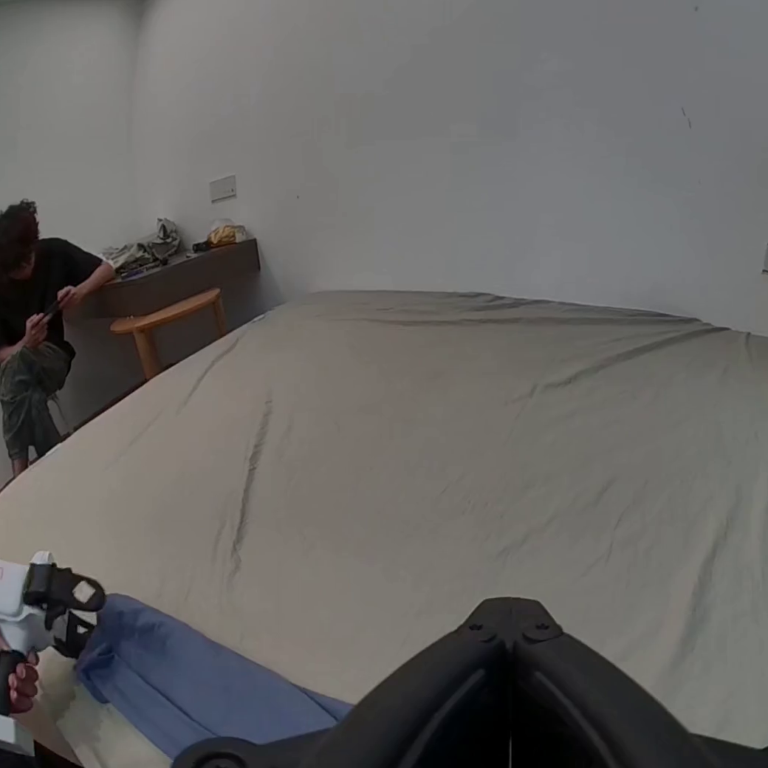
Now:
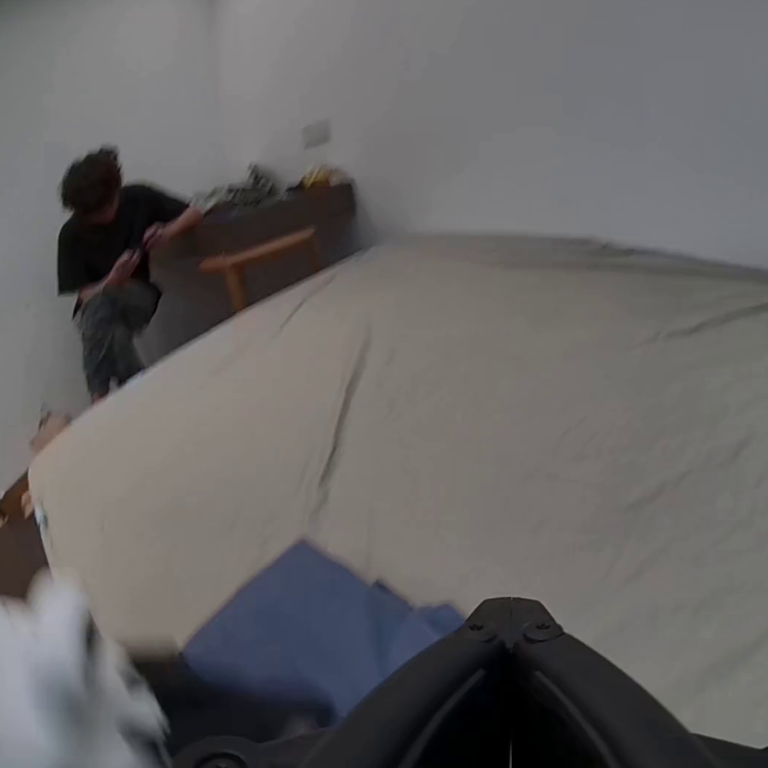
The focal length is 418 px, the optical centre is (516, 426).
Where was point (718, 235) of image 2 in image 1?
[601, 282]
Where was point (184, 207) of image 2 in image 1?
[97, 264]
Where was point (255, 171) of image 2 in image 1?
[164, 227]
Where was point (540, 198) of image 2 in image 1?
[432, 254]
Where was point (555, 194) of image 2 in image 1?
[447, 250]
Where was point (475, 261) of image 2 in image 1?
[370, 321]
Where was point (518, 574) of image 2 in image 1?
[404, 618]
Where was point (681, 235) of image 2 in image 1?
[566, 283]
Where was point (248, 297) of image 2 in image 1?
[158, 362]
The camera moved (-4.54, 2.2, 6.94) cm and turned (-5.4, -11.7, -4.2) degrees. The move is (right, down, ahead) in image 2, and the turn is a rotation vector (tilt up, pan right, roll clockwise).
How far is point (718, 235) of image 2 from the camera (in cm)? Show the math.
Same point in image 1: (601, 282)
Lens distortion: too large to triangulate
Estimated depth ≈ 107.8 cm
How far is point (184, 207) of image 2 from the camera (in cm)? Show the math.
Same point in image 1: (97, 264)
Lens distortion: too large to triangulate
Estimated depth ≈ 115.2 cm
